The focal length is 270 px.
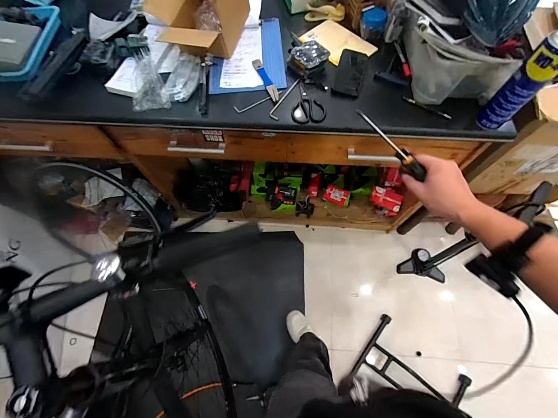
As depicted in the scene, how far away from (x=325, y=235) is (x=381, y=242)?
31.5cm

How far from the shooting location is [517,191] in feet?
3.618

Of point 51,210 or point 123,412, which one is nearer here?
point 123,412

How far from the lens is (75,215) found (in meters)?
1.351

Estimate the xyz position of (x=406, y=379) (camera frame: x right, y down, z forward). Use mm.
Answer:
(546, 732, 1147)

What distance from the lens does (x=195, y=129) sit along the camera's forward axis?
812mm

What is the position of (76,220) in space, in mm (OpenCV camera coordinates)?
(-1035, 61, 1367)

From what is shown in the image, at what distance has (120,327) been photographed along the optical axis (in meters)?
0.487

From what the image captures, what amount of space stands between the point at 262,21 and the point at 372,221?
101.6 centimetres

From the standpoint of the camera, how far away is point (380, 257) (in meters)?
1.468

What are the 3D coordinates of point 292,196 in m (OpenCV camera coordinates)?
(0.070, -0.068, 1.424)

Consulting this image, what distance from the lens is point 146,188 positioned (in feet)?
4.314

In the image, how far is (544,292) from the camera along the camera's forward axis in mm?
327

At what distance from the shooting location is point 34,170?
1.139 metres

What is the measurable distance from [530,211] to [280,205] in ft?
3.157

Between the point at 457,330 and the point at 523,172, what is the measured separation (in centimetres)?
75.1

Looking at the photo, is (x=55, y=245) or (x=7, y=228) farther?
(x=55, y=245)

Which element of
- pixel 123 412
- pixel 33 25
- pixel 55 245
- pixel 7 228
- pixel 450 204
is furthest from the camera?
pixel 55 245

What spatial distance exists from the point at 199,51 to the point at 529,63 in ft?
2.717

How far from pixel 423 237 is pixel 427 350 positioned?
1.839 feet

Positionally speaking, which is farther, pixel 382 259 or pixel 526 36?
pixel 382 259

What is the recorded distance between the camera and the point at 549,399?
1.280 metres

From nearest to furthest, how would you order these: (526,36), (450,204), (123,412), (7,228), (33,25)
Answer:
(450,204) < (123,412) < (526,36) < (33,25) < (7,228)
